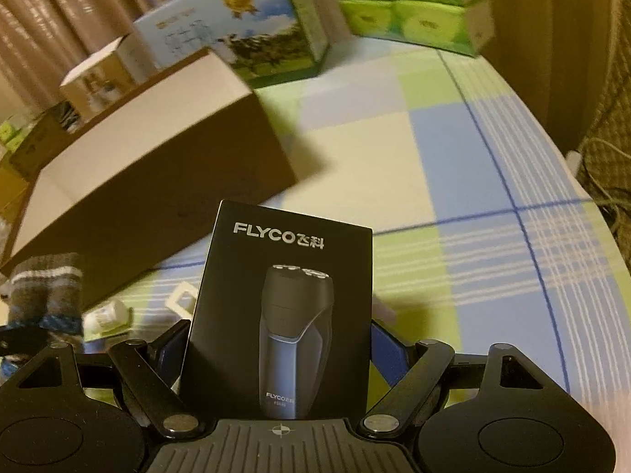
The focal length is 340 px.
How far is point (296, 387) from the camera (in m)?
0.111
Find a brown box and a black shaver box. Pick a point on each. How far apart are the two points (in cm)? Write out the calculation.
Brown box: at (138, 189), depth ≈ 29.6 cm
Black shaver box: at (280, 342), depth ≈ 11.7 cm
Difference across the image ≈ 15.6 cm
Depth difference = 29.6 - 11.7 = 17.9 cm
Straight-line distance = √(difference across the image² + depth difference²) = √(15.6² + 17.9²) = 23.7 cm
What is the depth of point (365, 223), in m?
0.298
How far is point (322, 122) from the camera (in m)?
0.414
